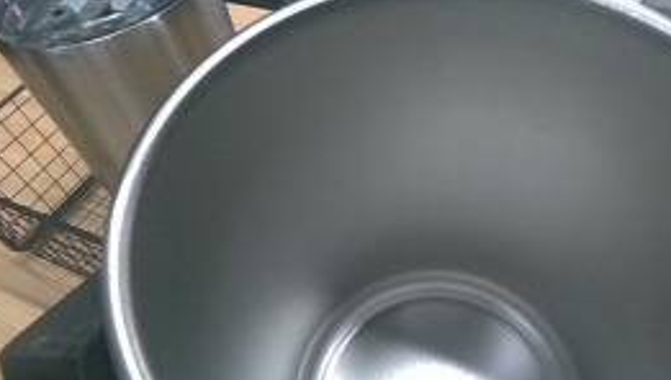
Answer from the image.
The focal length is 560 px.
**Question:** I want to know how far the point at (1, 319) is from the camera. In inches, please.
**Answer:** 13.4 in

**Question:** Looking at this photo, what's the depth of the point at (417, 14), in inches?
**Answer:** 3.5 in

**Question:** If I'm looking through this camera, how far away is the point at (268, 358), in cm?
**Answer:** 9.8 cm

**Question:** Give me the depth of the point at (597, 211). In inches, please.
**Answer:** 3.7 in

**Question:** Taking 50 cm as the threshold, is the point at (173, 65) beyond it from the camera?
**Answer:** no

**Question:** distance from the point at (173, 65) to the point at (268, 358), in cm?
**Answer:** 16.0 cm

